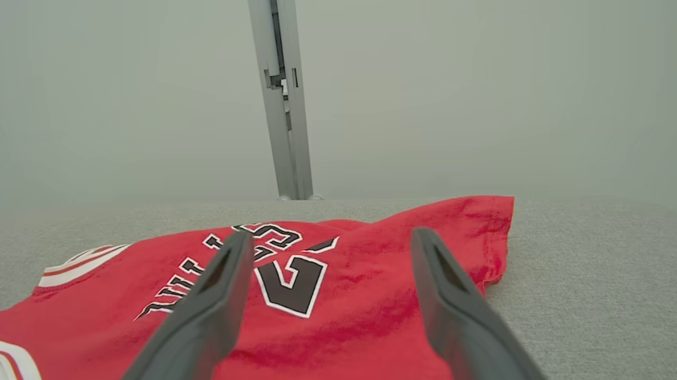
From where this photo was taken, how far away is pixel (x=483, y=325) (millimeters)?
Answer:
77 millimeters
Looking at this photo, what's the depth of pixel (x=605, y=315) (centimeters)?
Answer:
30.2 centimeters
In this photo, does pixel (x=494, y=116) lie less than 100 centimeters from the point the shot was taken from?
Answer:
yes
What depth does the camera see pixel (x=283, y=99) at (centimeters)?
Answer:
76.6 centimeters
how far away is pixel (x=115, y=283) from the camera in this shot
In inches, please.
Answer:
12.7 inches
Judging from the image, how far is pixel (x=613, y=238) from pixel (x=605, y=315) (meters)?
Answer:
0.131 meters
